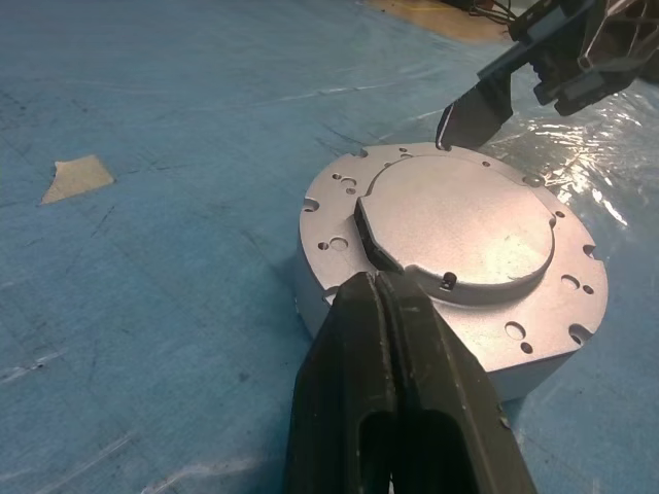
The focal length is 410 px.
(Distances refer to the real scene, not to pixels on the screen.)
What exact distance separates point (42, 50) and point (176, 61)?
8.3 centimetres

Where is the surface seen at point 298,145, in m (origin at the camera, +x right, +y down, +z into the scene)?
(-0.020, -0.061, 0.236)

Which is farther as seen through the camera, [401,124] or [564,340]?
[401,124]

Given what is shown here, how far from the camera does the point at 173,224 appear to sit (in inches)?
6.35

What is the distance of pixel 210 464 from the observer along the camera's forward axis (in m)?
0.100

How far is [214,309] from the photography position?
13.5 cm

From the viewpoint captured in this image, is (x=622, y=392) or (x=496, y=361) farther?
(x=622, y=392)

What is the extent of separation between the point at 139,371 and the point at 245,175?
0.370 ft

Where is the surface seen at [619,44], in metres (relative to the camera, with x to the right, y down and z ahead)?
(0.128, -0.093, 0.180)

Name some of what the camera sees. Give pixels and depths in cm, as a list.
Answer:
- lid [458, 216]: 12.6 cm

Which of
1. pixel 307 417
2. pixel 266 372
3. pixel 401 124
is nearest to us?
pixel 307 417

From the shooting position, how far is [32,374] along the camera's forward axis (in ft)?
0.348

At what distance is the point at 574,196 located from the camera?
268 millimetres

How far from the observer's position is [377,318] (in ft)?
0.240

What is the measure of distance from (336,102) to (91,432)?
26.2 centimetres

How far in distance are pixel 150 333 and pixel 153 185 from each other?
0.080 metres

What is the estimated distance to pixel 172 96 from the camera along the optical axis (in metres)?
0.250

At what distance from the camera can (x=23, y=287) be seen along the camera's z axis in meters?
0.125
